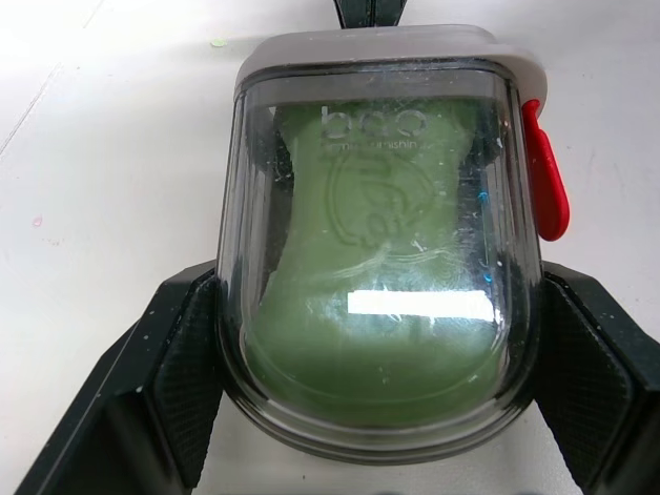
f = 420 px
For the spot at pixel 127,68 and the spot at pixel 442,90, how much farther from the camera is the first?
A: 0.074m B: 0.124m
B
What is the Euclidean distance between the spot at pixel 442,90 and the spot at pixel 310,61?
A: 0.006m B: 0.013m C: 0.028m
C
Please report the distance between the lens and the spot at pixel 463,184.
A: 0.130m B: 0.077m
B
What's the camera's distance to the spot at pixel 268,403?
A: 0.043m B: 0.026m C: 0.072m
C
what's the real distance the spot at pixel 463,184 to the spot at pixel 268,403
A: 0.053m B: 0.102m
A
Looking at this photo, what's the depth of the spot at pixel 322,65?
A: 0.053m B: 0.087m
B
